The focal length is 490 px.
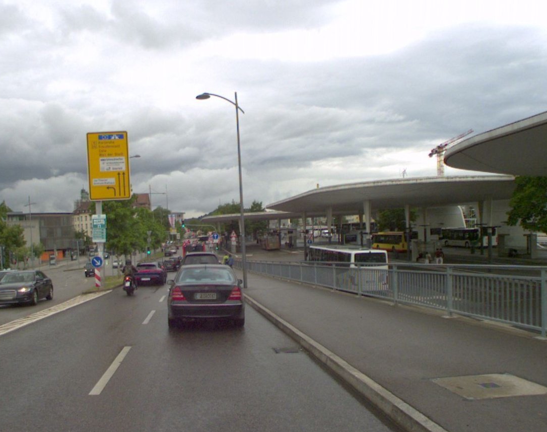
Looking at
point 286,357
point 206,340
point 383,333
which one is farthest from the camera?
point 206,340

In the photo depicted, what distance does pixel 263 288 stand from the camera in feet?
66.6

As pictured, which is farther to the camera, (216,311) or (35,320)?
(35,320)

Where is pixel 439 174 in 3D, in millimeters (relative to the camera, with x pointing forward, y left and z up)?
(36143, -10749, 2581)

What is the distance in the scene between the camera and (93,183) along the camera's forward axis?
25.7m

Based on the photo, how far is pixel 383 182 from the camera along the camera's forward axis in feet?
119

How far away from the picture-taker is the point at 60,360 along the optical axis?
22.0 feet

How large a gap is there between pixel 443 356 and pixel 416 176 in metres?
30.8

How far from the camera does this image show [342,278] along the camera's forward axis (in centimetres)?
1637

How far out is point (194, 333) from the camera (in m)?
9.51

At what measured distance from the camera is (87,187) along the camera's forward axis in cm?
2564

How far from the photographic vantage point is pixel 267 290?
1866 cm

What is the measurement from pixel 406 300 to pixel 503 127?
808cm

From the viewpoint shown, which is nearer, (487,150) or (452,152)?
(487,150)

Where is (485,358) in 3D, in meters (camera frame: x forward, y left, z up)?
(6.18, -2.41, -1.68)

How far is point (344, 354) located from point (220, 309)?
361 centimetres

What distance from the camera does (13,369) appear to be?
6.01 meters

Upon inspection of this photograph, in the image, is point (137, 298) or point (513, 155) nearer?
point (137, 298)

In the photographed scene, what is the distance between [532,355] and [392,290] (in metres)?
6.31

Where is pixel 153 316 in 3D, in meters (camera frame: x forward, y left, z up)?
(12.34, 3.21, -2.61)

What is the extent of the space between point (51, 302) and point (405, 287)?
14379mm

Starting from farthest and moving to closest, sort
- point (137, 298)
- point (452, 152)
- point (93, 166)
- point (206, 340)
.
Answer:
point (93, 166) → point (452, 152) → point (137, 298) → point (206, 340)

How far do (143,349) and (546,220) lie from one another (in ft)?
111
